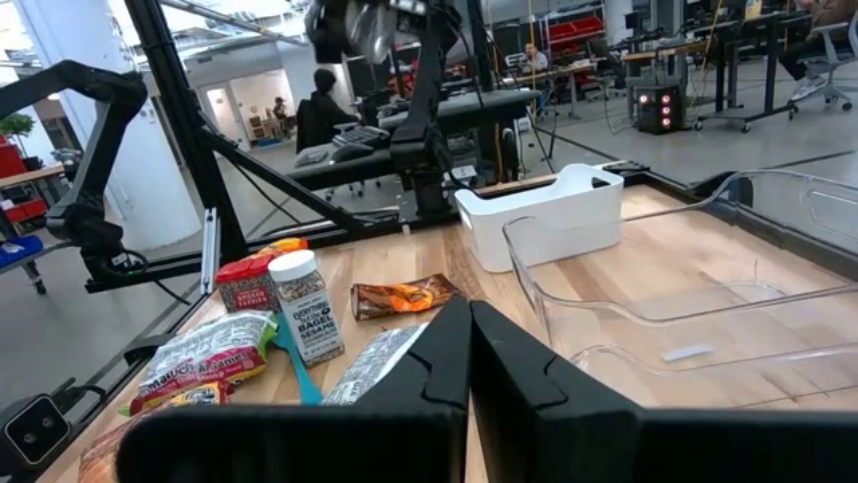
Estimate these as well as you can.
Considering only the image's vertical axis, the way the teal spoon at (x=311, y=395) lies from the white label at (x=309, y=314) is down.
Along the image's vertical axis, the teal spoon at (x=311, y=395) is displaced from the seasoning bottle at (x=299, y=282) in this direction: down.
